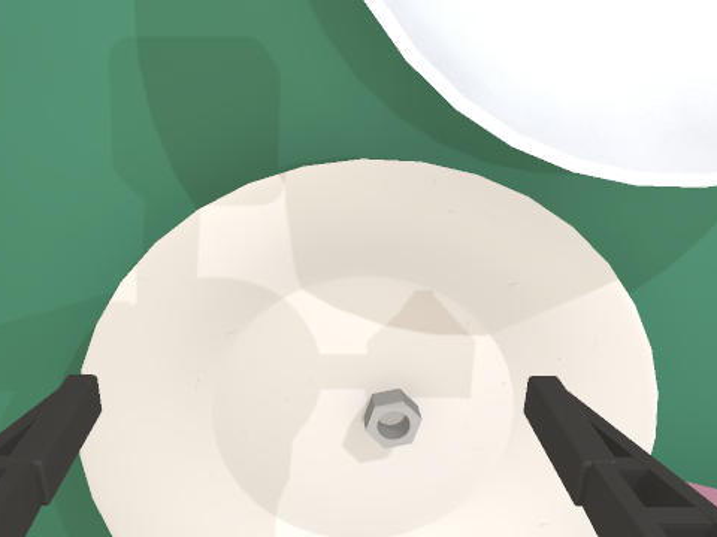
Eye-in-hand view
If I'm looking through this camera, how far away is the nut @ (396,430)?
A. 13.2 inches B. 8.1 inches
B

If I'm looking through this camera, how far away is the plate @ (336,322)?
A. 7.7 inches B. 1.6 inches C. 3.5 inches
A

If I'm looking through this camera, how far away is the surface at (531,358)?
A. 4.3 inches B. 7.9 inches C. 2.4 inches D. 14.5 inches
B

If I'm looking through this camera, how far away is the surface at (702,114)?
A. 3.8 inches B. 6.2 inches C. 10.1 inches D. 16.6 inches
B

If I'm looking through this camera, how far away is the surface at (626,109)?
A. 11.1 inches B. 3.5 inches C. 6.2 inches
C

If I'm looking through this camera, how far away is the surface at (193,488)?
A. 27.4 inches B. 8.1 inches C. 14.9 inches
B

